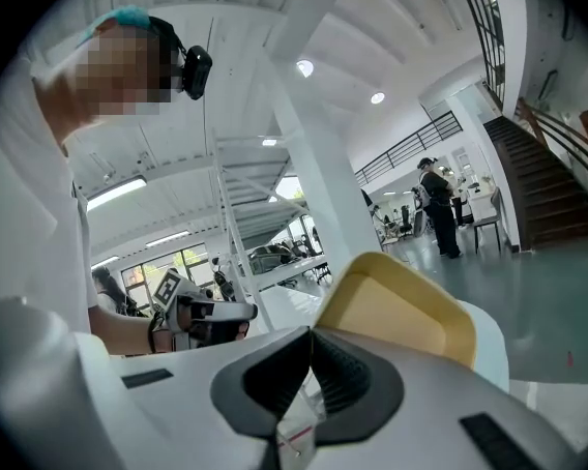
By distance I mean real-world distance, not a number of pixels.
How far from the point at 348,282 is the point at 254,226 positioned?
1.261 meters

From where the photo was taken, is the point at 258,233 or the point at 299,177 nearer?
the point at 299,177

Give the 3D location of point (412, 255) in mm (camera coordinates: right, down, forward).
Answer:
(2333, 367, 2558)

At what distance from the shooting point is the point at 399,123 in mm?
4281

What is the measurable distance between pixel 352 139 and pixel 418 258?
5664 millimetres

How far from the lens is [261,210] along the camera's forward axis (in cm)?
96.7

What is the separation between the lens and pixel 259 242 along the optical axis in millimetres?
2174

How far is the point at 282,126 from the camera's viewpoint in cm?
94.1

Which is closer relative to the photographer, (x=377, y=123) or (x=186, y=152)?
(x=186, y=152)

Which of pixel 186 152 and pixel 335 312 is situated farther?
pixel 186 152

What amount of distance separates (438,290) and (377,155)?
274.37 inches

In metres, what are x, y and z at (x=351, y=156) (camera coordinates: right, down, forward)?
(2.461, -3.501, 6.281)

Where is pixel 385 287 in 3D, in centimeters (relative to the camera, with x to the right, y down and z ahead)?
(8.9, 5.1, 13.2)

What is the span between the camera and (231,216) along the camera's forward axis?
761 millimetres

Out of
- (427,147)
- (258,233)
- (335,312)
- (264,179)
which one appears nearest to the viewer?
(335,312)

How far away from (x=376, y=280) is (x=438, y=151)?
6115mm

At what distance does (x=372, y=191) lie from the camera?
19.864ft

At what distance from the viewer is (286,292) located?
197.2cm

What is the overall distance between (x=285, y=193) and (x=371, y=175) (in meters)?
3.763

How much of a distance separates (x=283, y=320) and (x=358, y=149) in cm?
699.8

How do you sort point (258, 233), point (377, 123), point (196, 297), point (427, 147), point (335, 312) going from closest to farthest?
point (335, 312) → point (196, 297) → point (258, 233) → point (427, 147) → point (377, 123)

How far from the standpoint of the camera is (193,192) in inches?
109.10

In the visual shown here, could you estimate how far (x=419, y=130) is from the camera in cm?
373.3
